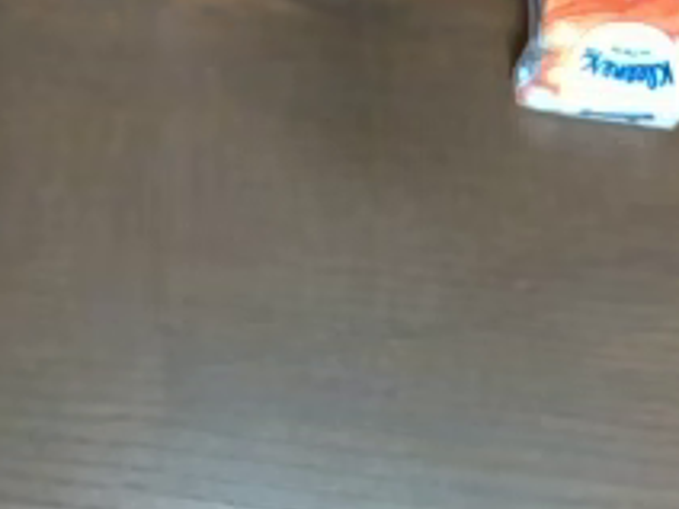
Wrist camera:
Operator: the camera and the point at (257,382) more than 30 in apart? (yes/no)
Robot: no
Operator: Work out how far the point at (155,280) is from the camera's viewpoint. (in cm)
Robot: 33.6 cm
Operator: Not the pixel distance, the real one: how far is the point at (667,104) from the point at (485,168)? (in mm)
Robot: 61 mm
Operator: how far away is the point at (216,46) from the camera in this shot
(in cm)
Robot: 33.9 cm
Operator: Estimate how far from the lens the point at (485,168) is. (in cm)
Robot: 33.5 cm
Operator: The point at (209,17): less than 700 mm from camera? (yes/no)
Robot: yes
